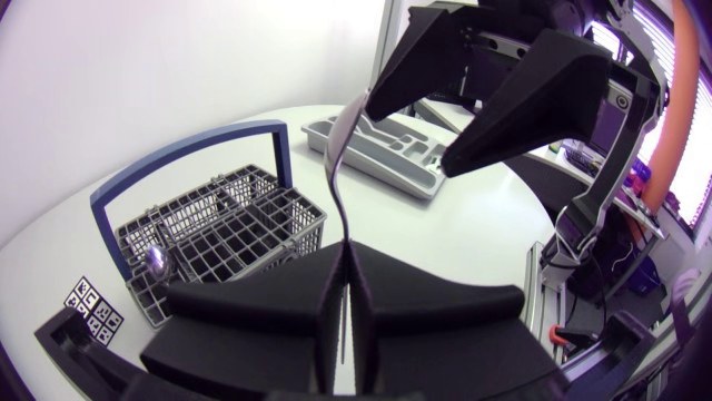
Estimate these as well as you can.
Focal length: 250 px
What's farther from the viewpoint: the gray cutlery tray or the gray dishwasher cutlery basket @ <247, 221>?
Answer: The gray cutlery tray.
